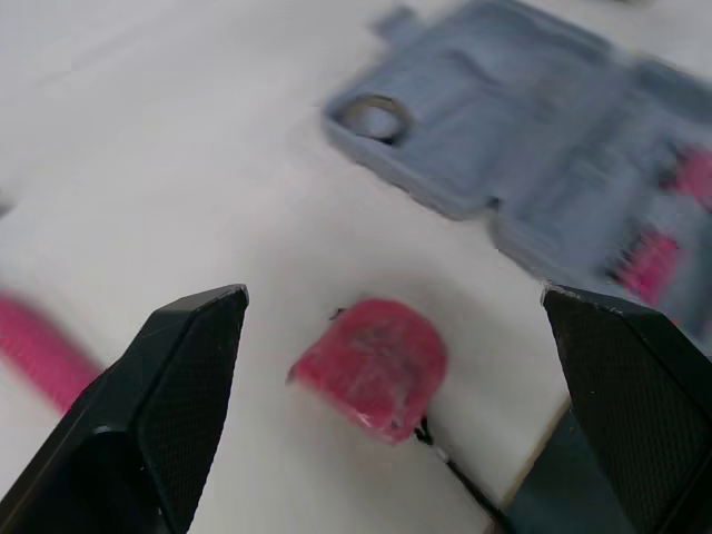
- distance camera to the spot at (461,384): 20.4 centimeters
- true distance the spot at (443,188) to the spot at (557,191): 7.0 centimeters
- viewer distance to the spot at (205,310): 7.7 centimeters
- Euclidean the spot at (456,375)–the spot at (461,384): 0.5 centimeters
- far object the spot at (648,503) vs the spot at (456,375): The spot at (456,375)
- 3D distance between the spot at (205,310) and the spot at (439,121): 24.2 centimeters
